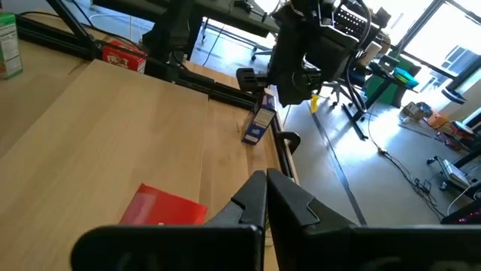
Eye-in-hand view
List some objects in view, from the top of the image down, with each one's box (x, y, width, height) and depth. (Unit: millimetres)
cardboard box: [0, 11, 23, 68], 472 mm
black desk: [342, 69, 71, 71], 3372 mm
cardboard box: [401, 102, 25, 20], 4709 mm
red box: [120, 184, 87, 41], 131 mm

